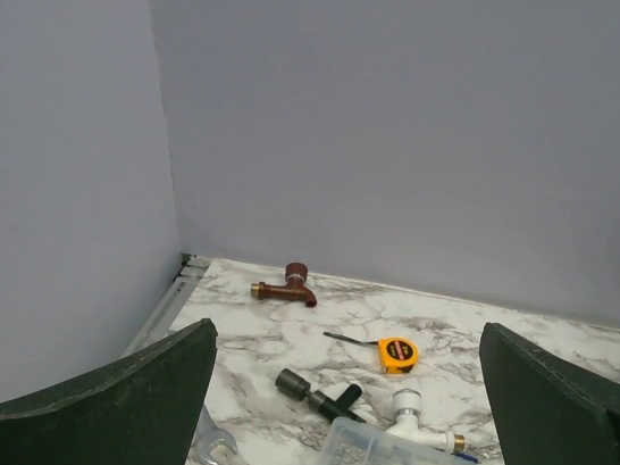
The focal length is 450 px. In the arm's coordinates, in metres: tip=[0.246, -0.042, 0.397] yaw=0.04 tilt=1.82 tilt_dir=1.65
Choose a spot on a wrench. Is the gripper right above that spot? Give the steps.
Wrench: pixel (207, 437)
Spot straight below the gripper: below the image
Offset right in the image ≈ -0.126 m
Offset up in the image ≈ 0.202 m
Image right, in the arm's axes = (cos(yaw), sin(yaw)) = (cos(0.04), sin(0.04)) = (0.999, 0.040)
Image up, in the arm's axes = (-sin(yaw), cos(yaw)) = (-0.040, 0.999)
Move = offset right · image right + offset up · image up = -0.126 · (0.999, 0.040) + 0.202 · (-0.040, 0.999) = (-0.134, 0.197) m
Target = tip + move = (0.246, -0.042) + (-0.134, 0.197) = (0.112, 0.155) m
Length of the move = √((-0.134)² + 0.197²) = 0.238 m
Lined up (within 0.02 m)? 0.238 ≥ 0.02, so no
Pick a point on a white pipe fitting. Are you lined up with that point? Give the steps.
White pipe fitting: pixel (411, 417)
Spot straight below the gripper: below the image
Offset right in the image ≈ 0.118 m
Offset up in the image ≈ 0.241 m
Image right, in the arm's axes = (cos(yaw), sin(yaw)) = (cos(0.04), sin(0.04)) = (0.999, 0.040)
Image up, in the arm's axes = (-sin(yaw), cos(yaw)) = (-0.040, 0.999)
Move = offset right · image right + offset up · image up = 0.118 · (0.999, 0.040) + 0.241 · (-0.040, 0.999) = (0.108, 0.245) m
Target = tip + move = (0.246, -0.042) + (0.108, 0.245) = (0.354, 0.203) m
Length of the move = √(0.108² + 0.245²) = 0.268 m
Lined up (within 0.02 m)? 0.268 ≥ 0.02, so no
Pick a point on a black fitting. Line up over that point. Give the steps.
Black fitting: pixel (319, 393)
Spot straight below the gripper: below the image
Offset right in the image ≈ 0.000 m
Offset up in the image ≈ 0.264 m
Image right, in the arm's axes = (cos(yaw), sin(yaw)) = (cos(0.04), sin(0.04)) = (0.999, 0.040)
Image up, in the arm's axes = (-sin(yaw), cos(yaw)) = (-0.040, 0.999)
Move = offset right · image right + offset up · image up = 0.000 · (0.999, 0.040) + 0.264 · (-0.040, 0.999) = (-0.011, 0.264) m
Target = tip + move = (0.246, -0.042) + (-0.011, 0.264) = (0.235, 0.222) m
Length of the move = √((-0.011)² + 0.264²) = 0.264 m
Already lined up (within 0.02 m)? 0.264 ≥ 0.02, so no
